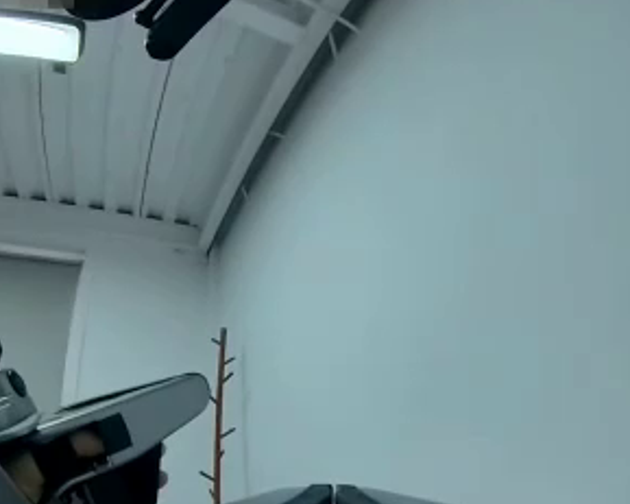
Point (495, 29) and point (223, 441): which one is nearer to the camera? Point (495, 29)
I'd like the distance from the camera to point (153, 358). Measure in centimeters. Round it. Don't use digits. Two hundred fifteen centimetres
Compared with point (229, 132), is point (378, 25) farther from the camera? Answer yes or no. No
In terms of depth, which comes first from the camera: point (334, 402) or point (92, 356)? Point (334, 402)
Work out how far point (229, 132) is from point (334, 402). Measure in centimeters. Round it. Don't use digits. One hundred seventy-six centimetres
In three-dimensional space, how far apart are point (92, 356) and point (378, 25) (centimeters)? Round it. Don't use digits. Two hundred fifty-two centimetres
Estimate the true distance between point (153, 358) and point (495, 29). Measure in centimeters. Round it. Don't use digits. Two hundred fifty-two centimetres
